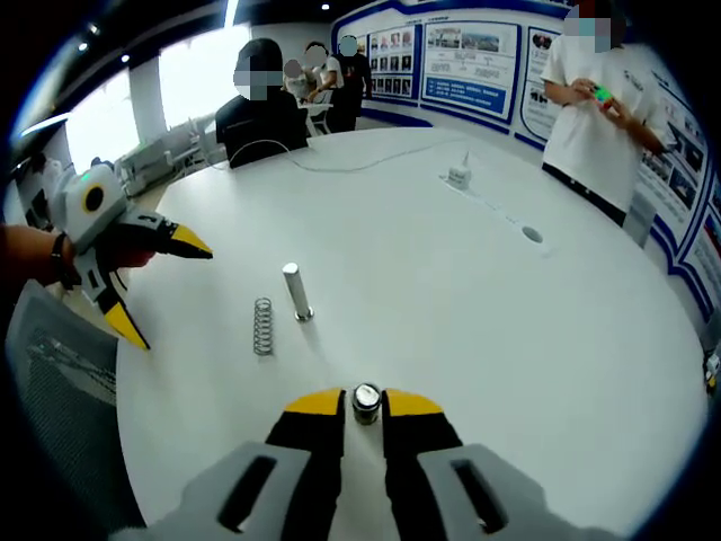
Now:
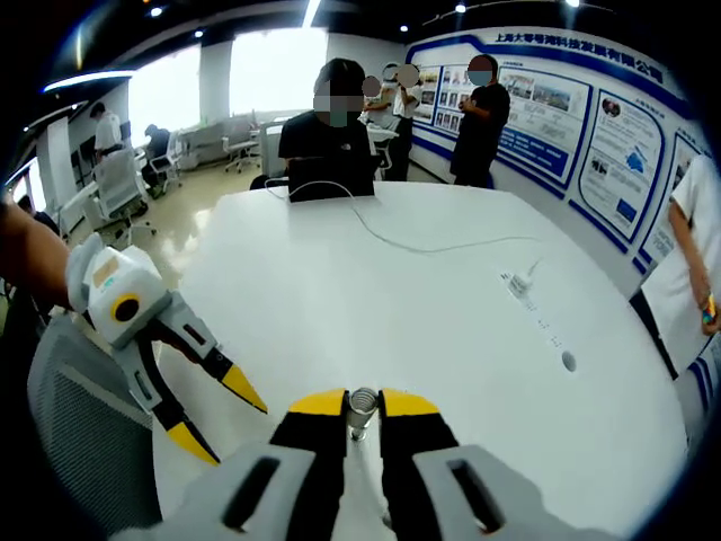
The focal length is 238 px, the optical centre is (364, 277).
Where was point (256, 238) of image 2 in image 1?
[203, 200]
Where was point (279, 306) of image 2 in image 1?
[226, 235]
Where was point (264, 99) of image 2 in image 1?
[197, 104]
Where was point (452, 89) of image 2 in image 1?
[381, 54]
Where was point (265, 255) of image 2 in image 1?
[211, 207]
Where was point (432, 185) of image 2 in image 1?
[364, 131]
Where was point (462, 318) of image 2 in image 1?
[402, 208]
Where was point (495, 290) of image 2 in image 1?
[436, 190]
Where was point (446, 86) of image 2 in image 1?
[375, 52]
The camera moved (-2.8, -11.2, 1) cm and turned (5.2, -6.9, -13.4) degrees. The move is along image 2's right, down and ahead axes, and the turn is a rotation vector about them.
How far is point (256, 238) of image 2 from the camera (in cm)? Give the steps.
Same point in image 1: (203, 200)
Lens distortion: too large to triangulate
Depth by eye ≈ 42.9 cm
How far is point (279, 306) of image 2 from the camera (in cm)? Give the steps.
Same point in image 1: (226, 235)
Lens distortion: too large to triangulate
Depth by eye ≈ 31.3 cm
